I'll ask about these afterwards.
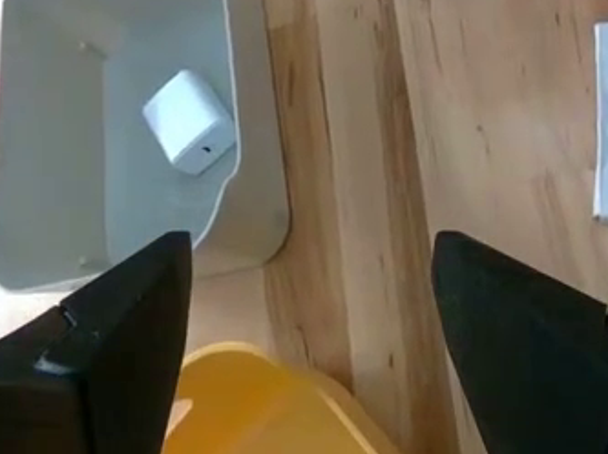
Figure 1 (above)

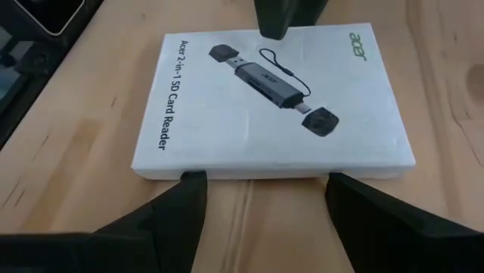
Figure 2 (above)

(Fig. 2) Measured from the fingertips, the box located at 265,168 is one centimetre away.
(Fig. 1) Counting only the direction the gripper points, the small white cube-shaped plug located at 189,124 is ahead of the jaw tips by twenty-two centimetres.
